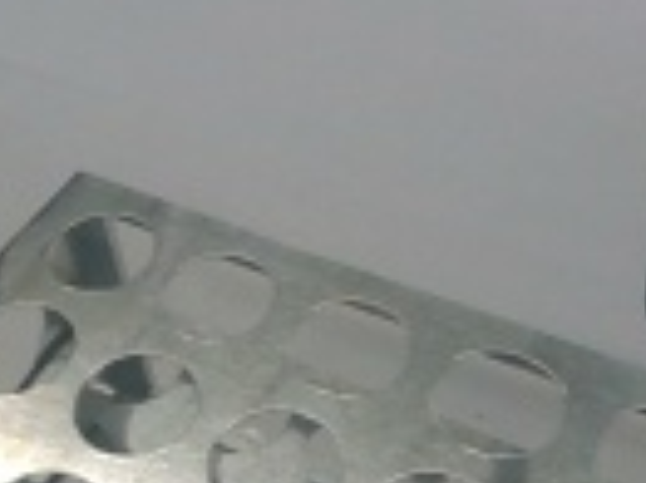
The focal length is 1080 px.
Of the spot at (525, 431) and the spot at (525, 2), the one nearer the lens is the spot at (525, 431).
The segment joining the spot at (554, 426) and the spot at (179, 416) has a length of 5.3 centimetres.
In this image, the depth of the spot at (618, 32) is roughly 34.3 centimetres.
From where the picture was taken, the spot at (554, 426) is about 15.5 centimetres away.
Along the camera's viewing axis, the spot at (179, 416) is 15.7 centimetres out.
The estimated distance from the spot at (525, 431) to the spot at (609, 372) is 1.7 centimetres.
